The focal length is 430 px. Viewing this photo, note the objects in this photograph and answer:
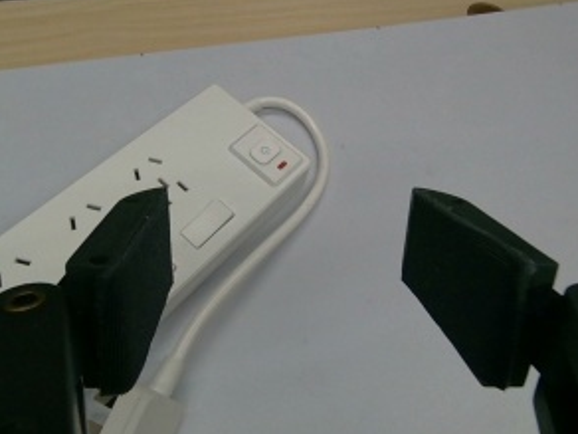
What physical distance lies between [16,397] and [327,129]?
0.276 meters

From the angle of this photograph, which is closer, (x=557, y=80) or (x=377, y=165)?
(x=377, y=165)

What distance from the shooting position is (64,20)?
12.62 inches

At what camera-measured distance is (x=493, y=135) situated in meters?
0.335

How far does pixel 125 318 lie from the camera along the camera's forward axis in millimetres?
75

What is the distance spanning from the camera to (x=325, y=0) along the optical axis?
389 mm

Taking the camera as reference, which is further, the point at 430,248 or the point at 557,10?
the point at 557,10

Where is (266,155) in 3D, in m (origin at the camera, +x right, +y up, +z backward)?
(-0.014, 0.036, -0.256)

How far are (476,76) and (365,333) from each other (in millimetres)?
239

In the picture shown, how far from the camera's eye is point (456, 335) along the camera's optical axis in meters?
0.092

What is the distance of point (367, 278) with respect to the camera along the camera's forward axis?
10.34 inches

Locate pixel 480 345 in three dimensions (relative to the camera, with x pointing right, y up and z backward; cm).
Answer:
(3.7, -2.5, -8.5)

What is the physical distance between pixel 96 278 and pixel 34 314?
0.011m

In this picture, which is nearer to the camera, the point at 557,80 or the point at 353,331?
the point at 353,331

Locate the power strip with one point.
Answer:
(119, 187)

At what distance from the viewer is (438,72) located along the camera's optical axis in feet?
1.157

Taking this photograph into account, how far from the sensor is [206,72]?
0.308m

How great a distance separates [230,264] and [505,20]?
1.118 feet
